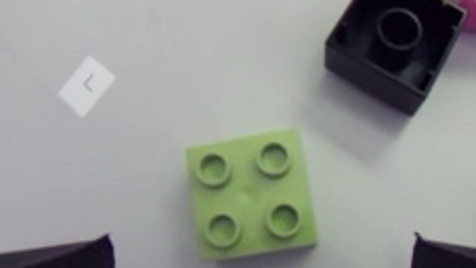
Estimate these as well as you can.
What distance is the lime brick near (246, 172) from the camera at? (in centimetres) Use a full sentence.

Looking through the camera, the lime brick near (246, 172) is about 12.5 centimetres away.

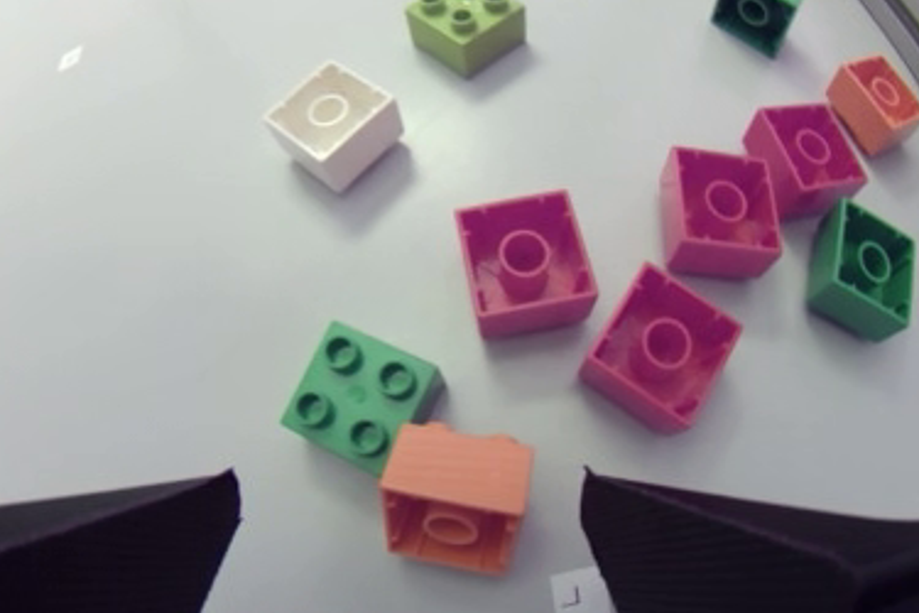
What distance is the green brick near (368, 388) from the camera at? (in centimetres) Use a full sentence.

Looking through the camera, the green brick near (368, 388) is about 14.1 centimetres away.

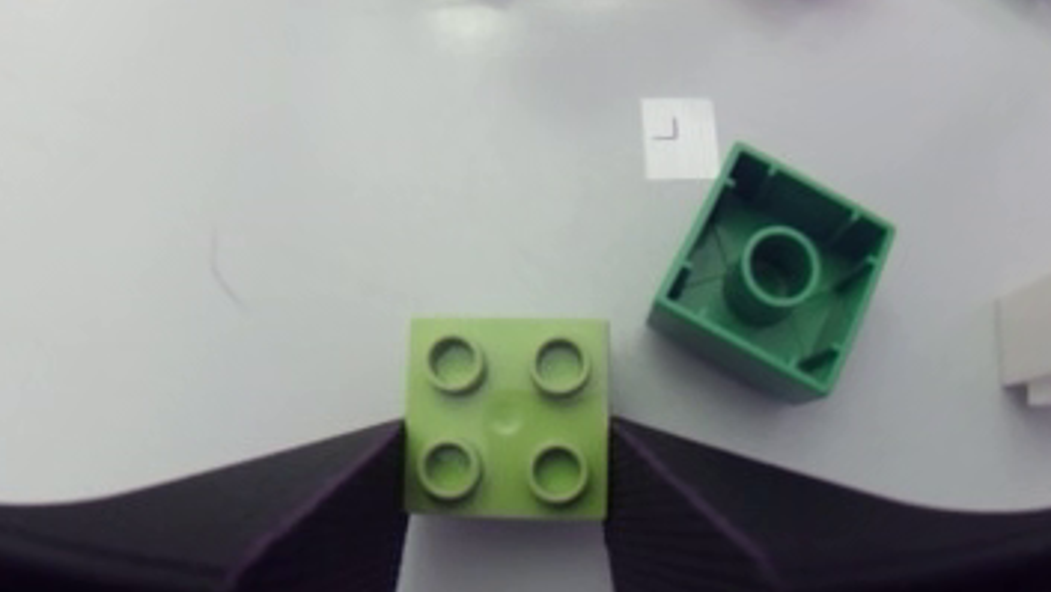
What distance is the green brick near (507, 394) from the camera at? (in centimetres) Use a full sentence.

Looking through the camera, the green brick near (507, 394) is about 10.1 centimetres away.

